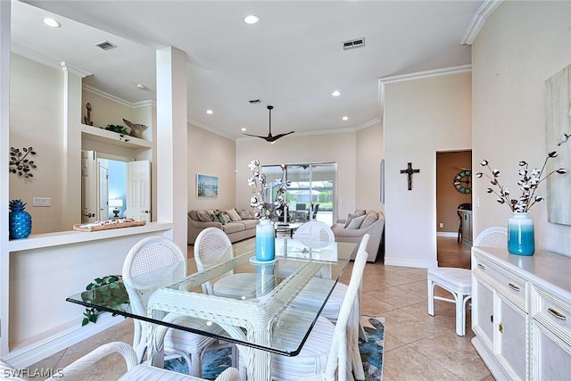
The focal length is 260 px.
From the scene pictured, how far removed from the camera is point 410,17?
109 inches

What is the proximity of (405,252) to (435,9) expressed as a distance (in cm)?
341

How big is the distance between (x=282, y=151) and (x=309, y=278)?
6871 mm

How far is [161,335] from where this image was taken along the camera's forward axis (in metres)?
1.41

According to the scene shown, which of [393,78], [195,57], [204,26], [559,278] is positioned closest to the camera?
[559,278]

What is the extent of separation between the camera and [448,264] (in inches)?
178

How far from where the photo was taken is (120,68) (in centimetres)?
399

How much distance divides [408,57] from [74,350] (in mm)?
4909

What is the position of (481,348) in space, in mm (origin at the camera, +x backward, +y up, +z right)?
(-1929, -1176, 1458)

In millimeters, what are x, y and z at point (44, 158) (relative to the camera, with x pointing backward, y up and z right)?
(-3793, 470, -3534)

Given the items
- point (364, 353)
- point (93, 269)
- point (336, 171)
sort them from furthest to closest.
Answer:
1. point (336, 171)
2. point (93, 269)
3. point (364, 353)

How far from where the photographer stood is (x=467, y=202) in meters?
7.52

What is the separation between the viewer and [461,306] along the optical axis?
2.27 meters

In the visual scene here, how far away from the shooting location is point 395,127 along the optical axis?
175 inches

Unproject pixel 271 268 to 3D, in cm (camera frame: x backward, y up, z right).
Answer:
(-190, -57, -10)

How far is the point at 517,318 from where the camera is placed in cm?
143

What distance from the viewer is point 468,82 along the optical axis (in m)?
4.01

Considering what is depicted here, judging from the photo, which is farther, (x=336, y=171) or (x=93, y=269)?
(x=336, y=171)

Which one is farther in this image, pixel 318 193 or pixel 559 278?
pixel 318 193

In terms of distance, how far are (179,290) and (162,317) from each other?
0.15m

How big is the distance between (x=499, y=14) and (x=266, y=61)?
264 cm

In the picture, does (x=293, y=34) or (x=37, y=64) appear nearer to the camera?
(x=293, y=34)

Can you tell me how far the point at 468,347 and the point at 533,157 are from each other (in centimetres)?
158
